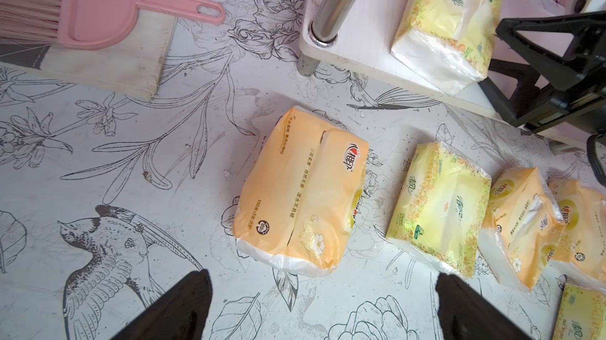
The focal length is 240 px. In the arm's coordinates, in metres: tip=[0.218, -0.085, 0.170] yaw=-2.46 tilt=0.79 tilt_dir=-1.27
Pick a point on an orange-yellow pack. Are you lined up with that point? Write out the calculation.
Orange-yellow pack: at (523, 226)
Going straight down, the gripper lands at: (276, 249)
Offset right in the image ~ 0.317 m
Offset up in the image ~ 0.010 m
Image right, in the arm's axes = (cos(yaw), sin(yaw)) = (cos(-2.46), sin(-2.46)) = (-0.777, -0.630)
Image up, in the arm's axes = (-sin(yaw), cos(yaw)) = (0.630, -0.777)
Move = offset right * image right + offset up * image up = 0.317 * (-0.777, -0.630) + 0.010 * (0.630, -0.777) = (-0.240, -0.207) m
New position = tip + move = (0.218, -0.085) + (-0.240, -0.207) = (-0.022, -0.292) m
Length of the move = sqrt((-0.240)**2 + (-0.207)**2) = 0.317 m
Lined up (within 0.02 m)? 0.317 >= 0.02, so no
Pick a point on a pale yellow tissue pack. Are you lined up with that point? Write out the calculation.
Pale yellow tissue pack: at (303, 187)
Going straight down, the gripper lands at: (276, 249)
Offset right in the image ~ 0.022 m
Offset up in the image ~ 0.049 m
Image right, in the arm's axes = (cos(yaw), sin(yaw)) = (cos(-2.46), sin(-2.46)) = (-0.777, -0.630)
Image up, in the arm's axes = (-sin(yaw), cos(yaw)) = (0.630, -0.777)
Move = offset right * image right + offset up * image up = 0.022 * (-0.777, -0.630) + 0.049 * (0.630, -0.777) = (0.014, -0.052) m
New position = tip + move = (0.218, -0.085) + (0.014, -0.052) = (0.232, -0.137) m
Length of the move = sqrt(0.014**2 + (-0.052)**2) = 0.054 m
Lined up (within 0.02 m)? 0.054 >= 0.02, so no
